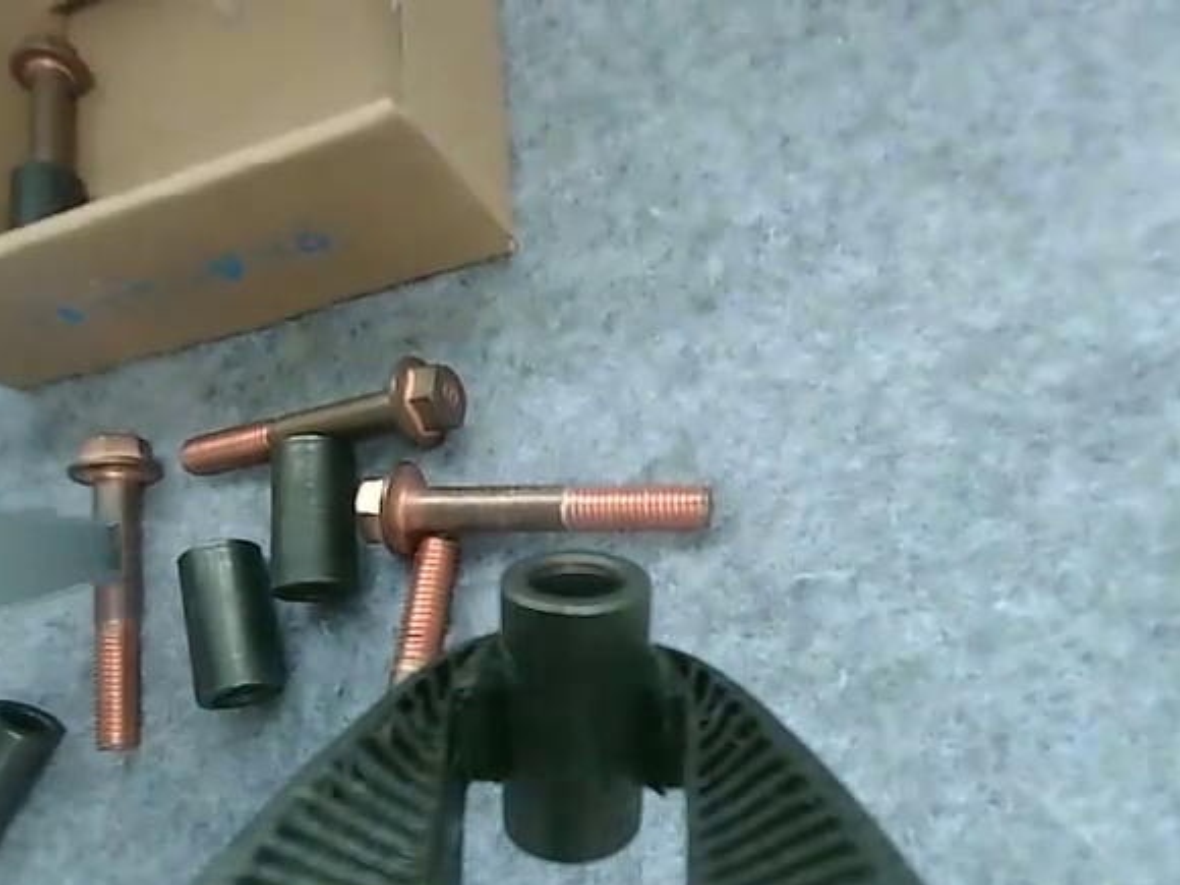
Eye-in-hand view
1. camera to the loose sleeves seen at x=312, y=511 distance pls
20.0 centimetres
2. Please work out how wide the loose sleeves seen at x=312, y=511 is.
1.8 centimetres
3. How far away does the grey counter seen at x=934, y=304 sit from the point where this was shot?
18.5 centimetres
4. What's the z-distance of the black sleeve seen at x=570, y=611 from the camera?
10.2 centimetres
